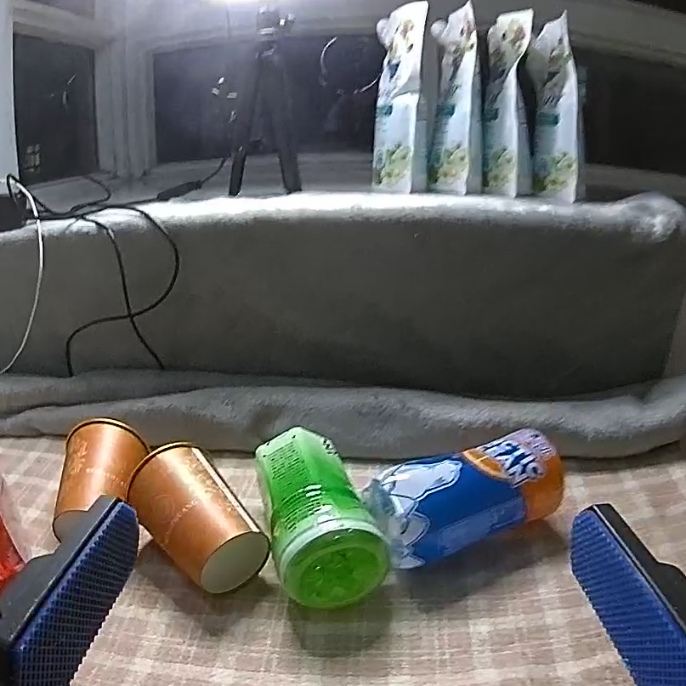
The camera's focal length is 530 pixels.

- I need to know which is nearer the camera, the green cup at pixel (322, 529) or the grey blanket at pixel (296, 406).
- The nearer one is the green cup.
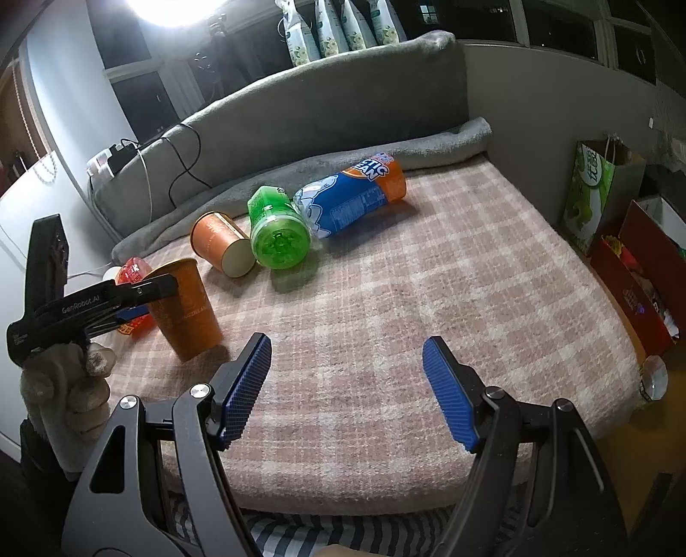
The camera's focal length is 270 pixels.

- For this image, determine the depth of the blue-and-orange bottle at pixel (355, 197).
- It's about 278 mm away.
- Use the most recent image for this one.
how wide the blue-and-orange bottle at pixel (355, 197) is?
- About 57 mm.
